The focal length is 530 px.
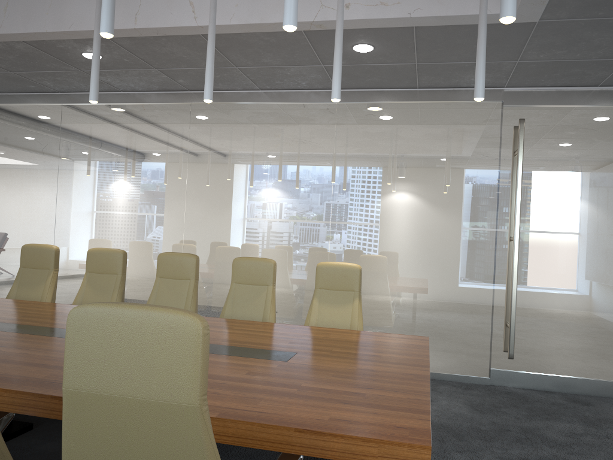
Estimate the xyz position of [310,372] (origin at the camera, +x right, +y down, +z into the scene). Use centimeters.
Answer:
(2, 77, 288)

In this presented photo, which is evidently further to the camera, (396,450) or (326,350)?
(326,350)

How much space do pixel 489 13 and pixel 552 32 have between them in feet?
2.41

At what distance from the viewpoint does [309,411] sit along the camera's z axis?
7.33 feet

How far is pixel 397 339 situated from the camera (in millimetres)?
3961

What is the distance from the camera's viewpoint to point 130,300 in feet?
24.0

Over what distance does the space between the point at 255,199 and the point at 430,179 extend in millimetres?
2236

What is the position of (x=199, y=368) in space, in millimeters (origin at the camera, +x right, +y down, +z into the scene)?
(-294, 380, 1463)

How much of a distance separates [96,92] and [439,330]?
14.9 feet

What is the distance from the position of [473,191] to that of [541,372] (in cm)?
223

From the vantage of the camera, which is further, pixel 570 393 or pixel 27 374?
pixel 570 393

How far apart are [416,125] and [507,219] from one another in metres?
1.57

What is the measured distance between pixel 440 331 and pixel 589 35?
351 cm

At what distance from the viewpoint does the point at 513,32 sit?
4.63m

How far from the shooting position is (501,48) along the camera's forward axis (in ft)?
16.5

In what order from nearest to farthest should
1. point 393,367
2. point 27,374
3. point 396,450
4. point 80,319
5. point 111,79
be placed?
1. point 80,319
2. point 396,450
3. point 27,374
4. point 393,367
5. point 111,79

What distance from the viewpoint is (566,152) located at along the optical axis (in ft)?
20.2

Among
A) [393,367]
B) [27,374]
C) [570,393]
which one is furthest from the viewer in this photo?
[570,393]

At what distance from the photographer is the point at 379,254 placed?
6.56 m

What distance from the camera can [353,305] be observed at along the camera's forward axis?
4873 mm

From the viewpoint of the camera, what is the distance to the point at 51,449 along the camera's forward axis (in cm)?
383

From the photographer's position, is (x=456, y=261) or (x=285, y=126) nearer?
(x=456, y=261)

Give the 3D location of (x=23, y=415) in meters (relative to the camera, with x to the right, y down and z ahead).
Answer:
(-2.39, 1.56, 4.48)
